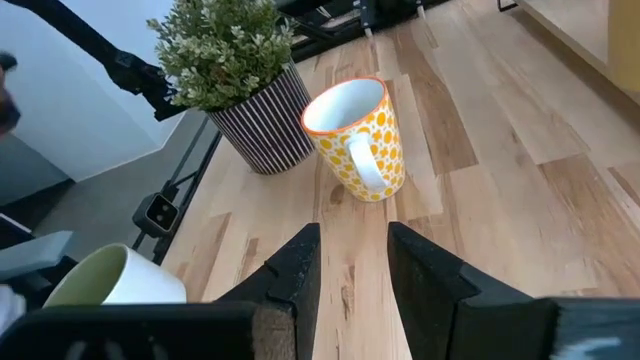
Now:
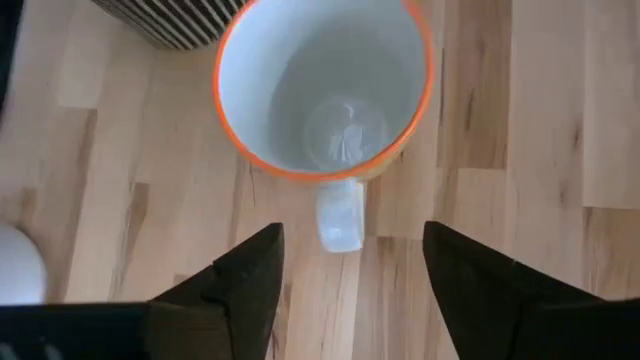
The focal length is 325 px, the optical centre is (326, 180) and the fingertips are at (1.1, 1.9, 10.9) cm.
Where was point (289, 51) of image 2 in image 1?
[336, 122]
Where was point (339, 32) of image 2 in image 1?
[357, 107]
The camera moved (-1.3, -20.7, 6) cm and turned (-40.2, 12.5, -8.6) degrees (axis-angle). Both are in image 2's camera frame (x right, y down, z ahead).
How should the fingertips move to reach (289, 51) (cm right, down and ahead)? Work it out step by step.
Match in image 1: (336, 122)
Lens distortion: small
Corrected for the turn = (336, 122) rotated by (40.2, -12.5, 8.6) degrees = (285, -220)
Disparity in y = -220 - 51 = -271 px
Pixels from centre = -220 - 180 = -400 px
Depth = (focal length * move down - pixels from centre * move ahead) / disparity = (325 * (-20.7) - (-400) * 6) / (-271) = (-6727.5 - (-2400)) / (-271) = -4327.5 / (-271) = 16.0 cm
Right of the camera = (x - centre x) * depth / focal length = (289 - 326) * 16.0 / 325 = -1.8 cm
Down from the camera = (y - centre y) * depth / focal length = (51 - 180) * 16.0 / 325 = -6.4 cm
Offset = (right, down, depth) - fingertips = (-1.8, -6.4, 16.0) - (1.1, 1.9, 10.9) = (-2.9, -8.3, 5.1) cm
Would the fingertips close on that exact spot? no
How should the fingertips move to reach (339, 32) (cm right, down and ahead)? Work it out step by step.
Match in image 1: (357, 107)
Lens distortion: small
Corrected for the turn = (357, 107) rotated by (40.2, -12.5, 8.6) degrees = (321, -244)
Disparity in y = -244 - 32 = -276 px
Pixels from centre = -244 - 180 = -424 px
Depth = (focal length * move down - pixels from centre * move ahead) / disparity = (325 * (-20.7) - (-424) * 6) / (-276) = (-6727.5 - (-2544)) / (-276) = -4183.5 / (-276) = 15.2 cm
Right of the camera = (x - centre x) * depth / focal length = (339 - 326) * 15.2 / 325 = 0.6 cm
Down from the camera = (y - centre y) * depth / focal length = (32 - 180) * 15.2 / 325 = -6.9 cm
Offset = (right, down, depth) - fingertips = (0.6, -6.9, 15.2) - (1.1, 1.9, 10.9) = (-0.5, -8.8, 4.3) cm
Would the fingertips close on that exact spot? no
